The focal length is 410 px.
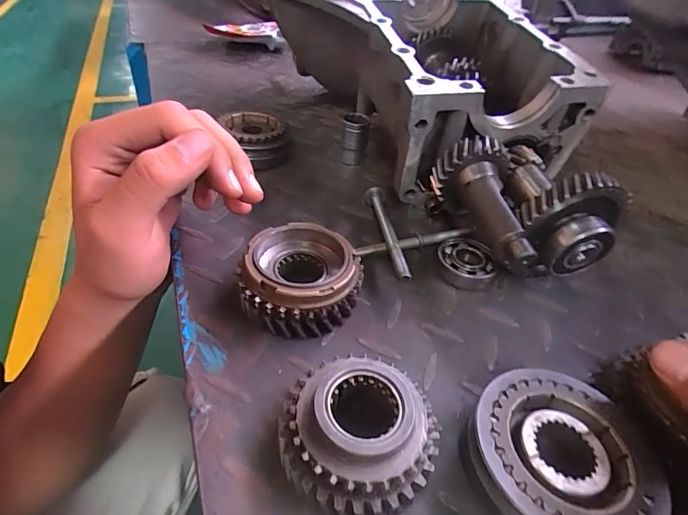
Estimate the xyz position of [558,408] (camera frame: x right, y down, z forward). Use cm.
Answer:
(9.1, 6.4, 17.2)

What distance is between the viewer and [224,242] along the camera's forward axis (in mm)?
265

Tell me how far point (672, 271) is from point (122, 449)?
470 mm

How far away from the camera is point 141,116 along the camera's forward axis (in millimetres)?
198

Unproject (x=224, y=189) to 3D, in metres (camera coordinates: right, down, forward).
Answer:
(-0.061, -0.035, 0.206)

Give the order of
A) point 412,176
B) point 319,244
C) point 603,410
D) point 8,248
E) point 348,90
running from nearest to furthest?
point 603,410, point 319,244, point 412,176, point 348,90, point 8,248

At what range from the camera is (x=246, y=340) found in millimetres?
208

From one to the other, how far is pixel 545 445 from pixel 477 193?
5.81 inches

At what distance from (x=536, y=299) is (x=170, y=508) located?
1.301 feet

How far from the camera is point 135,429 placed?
37.9 centimetres

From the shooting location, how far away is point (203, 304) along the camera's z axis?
0.740 ft

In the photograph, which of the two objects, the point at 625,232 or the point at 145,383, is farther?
the point at 145,383

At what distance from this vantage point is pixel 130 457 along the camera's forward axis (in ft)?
1.21

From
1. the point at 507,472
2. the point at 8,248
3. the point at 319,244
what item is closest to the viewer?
the point at 507,472

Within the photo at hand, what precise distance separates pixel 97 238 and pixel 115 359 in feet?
0.37

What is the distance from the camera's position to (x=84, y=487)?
35.1cm

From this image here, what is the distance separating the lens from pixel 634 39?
2.138ft

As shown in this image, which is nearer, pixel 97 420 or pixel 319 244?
pixel 319 244

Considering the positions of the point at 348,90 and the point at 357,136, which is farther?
the point at 348,90

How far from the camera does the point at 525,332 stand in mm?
231

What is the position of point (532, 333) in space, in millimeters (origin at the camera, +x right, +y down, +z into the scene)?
(107, 43, 230)

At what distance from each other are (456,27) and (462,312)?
260 mm
